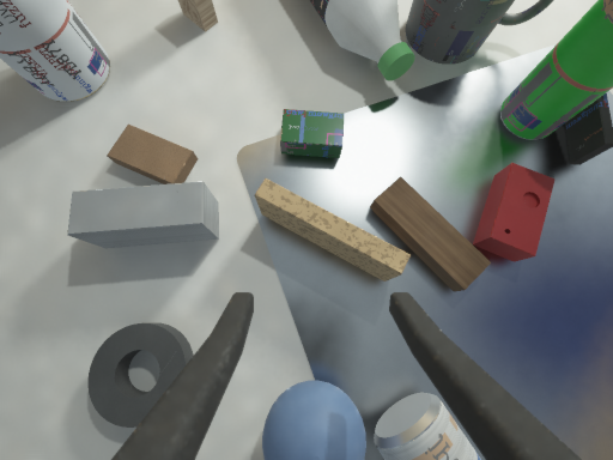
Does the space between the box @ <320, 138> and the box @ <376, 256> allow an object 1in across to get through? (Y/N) Y
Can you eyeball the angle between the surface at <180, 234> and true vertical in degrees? Approx. 0°
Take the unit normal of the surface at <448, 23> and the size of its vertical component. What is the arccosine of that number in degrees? Approx. 87°
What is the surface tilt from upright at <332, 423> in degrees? Approx. 55°
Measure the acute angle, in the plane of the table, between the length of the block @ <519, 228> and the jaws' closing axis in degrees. Approx. 66°
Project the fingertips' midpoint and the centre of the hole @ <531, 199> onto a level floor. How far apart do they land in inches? Approx. 8in
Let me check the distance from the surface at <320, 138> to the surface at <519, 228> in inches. Approx. 7in
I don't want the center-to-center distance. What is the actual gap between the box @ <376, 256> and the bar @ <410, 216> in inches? Approx. 1in
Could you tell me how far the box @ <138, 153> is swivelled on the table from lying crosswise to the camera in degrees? Approx. 24°
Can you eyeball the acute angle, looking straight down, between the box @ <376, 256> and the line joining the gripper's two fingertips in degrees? Approx. 29°
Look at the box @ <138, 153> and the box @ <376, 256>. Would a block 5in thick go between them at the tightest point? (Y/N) N
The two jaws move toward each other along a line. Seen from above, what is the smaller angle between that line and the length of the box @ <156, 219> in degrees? Approx. 5°
